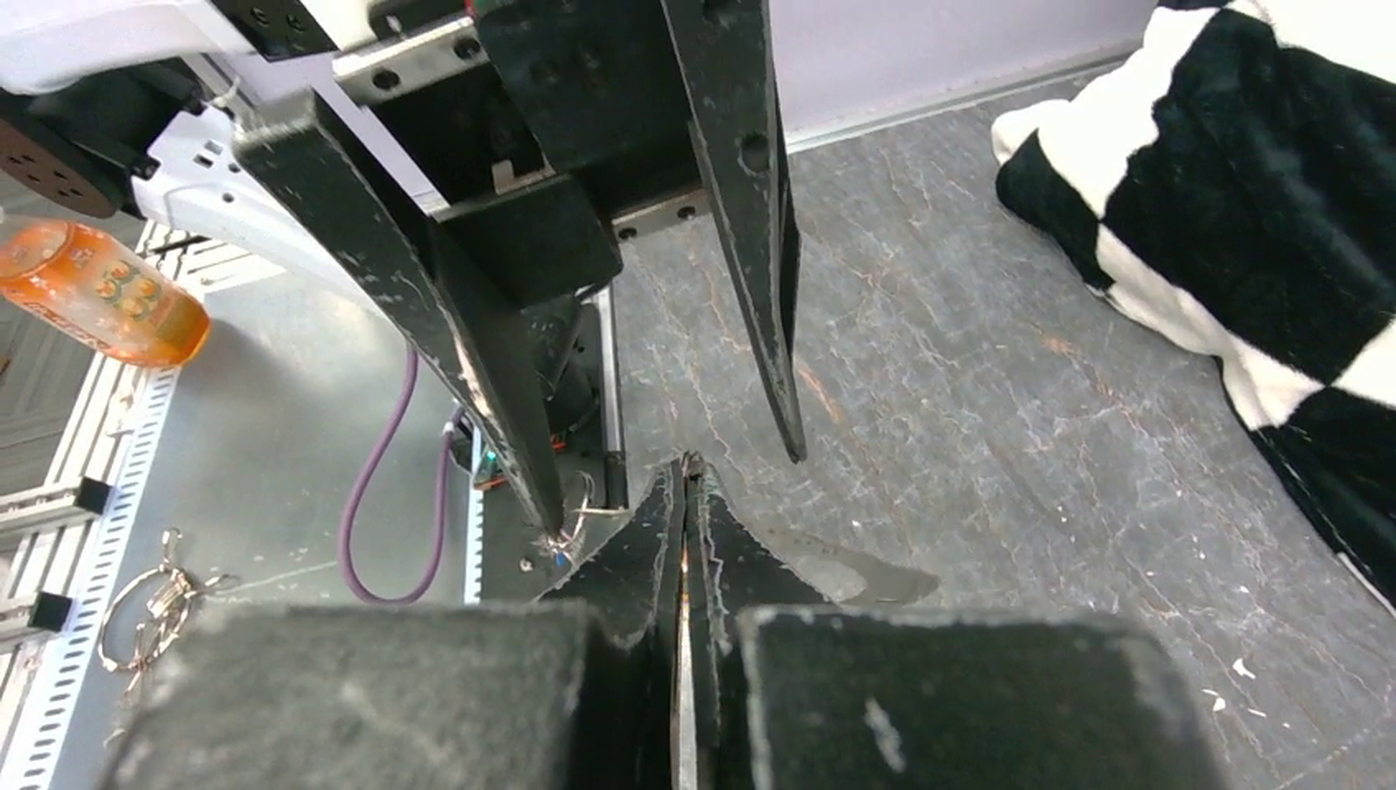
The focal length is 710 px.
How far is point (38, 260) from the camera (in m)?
0.601
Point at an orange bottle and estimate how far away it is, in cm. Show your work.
Location: (74, 278)
Endpoints: (69, 333), (121, 243)
Apparent size = √((121 − 69)² + (333 − 243)²) = 104 px
Real size ≈ 9.5 cm
Distance = focal length × real size / apparent size = 710 × 9.5 / 104 = 64.9 cm
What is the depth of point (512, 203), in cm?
19.0
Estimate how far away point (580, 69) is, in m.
0.161
